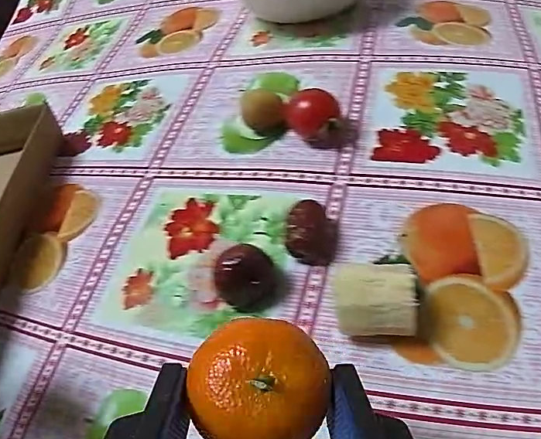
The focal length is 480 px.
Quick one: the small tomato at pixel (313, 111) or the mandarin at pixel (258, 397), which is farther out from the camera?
the small tomato
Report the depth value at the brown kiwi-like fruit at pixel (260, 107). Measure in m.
0.289 m
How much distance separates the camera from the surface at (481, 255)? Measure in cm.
20.9 cm
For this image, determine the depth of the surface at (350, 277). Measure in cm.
18.5 cm
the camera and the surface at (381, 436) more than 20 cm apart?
no
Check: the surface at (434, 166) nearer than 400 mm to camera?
yes
